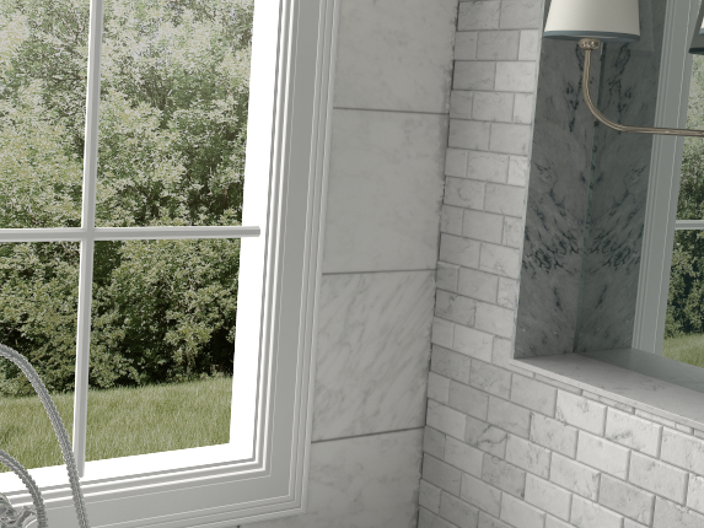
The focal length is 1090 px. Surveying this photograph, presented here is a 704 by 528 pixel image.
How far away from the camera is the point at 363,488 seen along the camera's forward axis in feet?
8.47

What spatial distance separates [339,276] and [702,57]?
34.6 inches

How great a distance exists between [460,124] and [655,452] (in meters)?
0.85

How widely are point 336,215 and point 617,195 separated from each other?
606 mm

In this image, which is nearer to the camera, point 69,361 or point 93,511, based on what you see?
point 93,511

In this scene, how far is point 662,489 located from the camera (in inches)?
82.2

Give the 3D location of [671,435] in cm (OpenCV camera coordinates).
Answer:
(59, 31, 207)

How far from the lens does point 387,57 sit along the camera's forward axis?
7.94 ft

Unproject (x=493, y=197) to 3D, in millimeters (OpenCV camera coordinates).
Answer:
(311, -149, 2433)

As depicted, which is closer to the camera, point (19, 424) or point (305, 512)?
point (305, 512)

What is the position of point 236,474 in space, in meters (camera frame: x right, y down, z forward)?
(-0.25, 0.46, 2.36)

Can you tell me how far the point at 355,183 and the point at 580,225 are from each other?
504 millimetres

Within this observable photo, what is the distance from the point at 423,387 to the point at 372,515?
32cm

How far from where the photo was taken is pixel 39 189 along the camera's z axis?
7202 millimetres

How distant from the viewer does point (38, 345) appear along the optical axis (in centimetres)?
738

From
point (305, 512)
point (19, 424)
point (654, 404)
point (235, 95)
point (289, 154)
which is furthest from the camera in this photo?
point (235, 95)

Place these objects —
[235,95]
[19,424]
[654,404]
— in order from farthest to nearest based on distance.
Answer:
[235,95], [19,424], [654,404]

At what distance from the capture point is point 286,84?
89.8 inches

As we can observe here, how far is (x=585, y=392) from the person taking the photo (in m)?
2.23

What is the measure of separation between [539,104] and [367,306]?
0.59 meters

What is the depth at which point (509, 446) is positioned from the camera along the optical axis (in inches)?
95.3

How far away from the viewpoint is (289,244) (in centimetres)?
235

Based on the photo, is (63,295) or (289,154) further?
(63,295)
